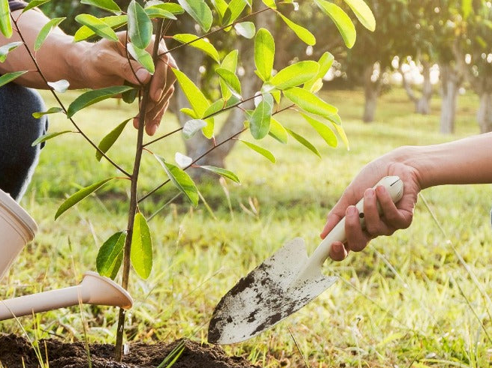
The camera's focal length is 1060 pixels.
Depth of the spot at pixel (349, 235) from the viewer in feet? No need to be exact.

4 ft

I'd like the distance from the camera to the garden trowel. In feet, please. No need to be exact.

4 ft

i need the depth for the spot at pixel (281, 298)
In feet, please. No need to be exact.

4 ft

